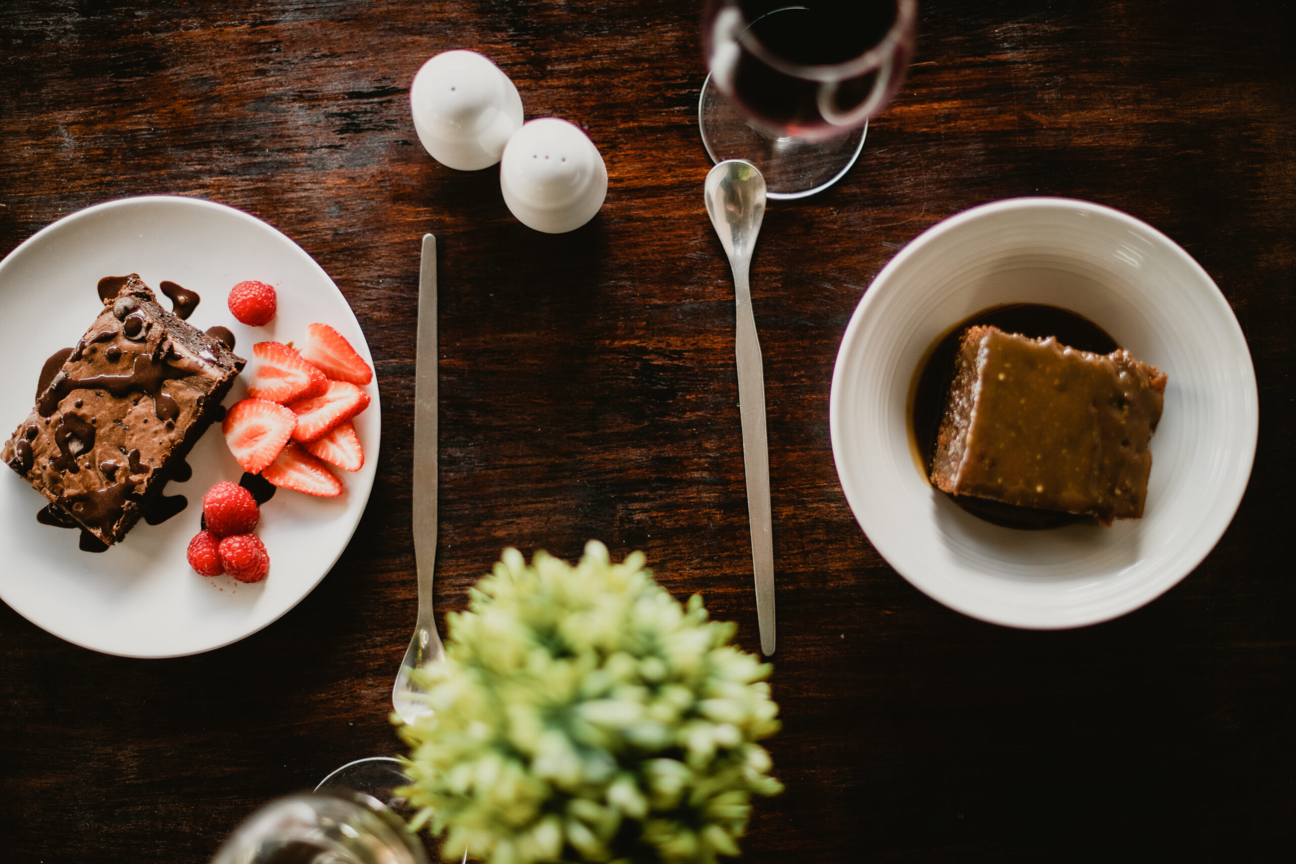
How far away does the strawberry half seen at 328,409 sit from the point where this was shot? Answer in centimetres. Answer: 36.6 cm
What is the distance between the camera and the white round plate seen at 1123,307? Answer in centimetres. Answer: 34.7 cm
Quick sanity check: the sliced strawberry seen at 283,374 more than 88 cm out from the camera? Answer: no
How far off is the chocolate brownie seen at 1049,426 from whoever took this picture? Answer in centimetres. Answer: 33.9 cm
